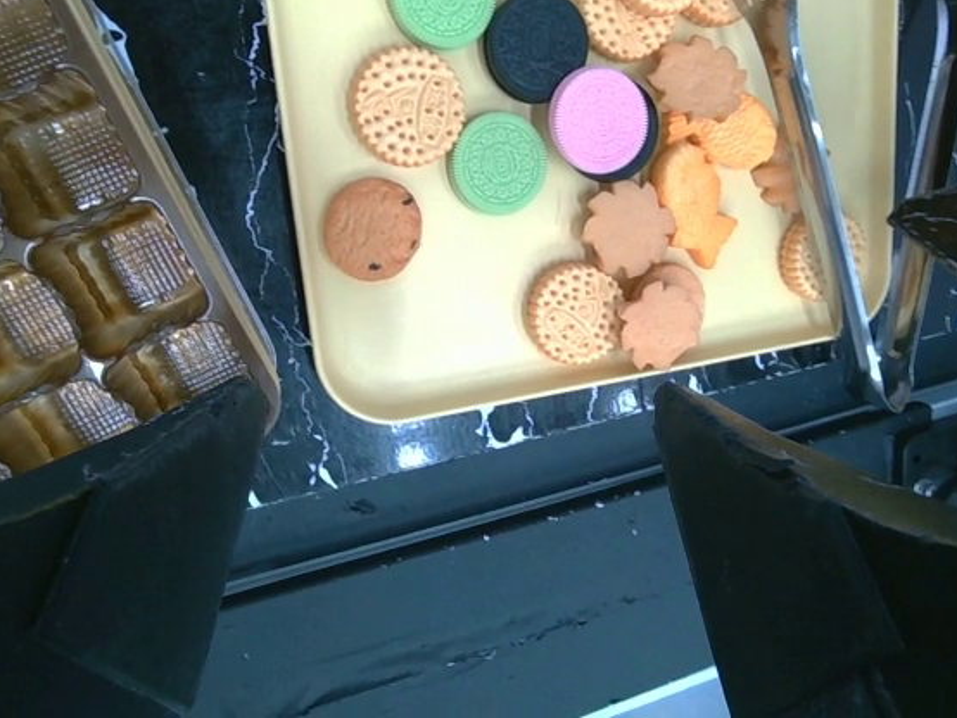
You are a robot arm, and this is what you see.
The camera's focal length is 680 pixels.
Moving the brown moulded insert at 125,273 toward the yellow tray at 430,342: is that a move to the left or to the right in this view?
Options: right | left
right
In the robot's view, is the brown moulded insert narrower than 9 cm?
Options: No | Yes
Yes
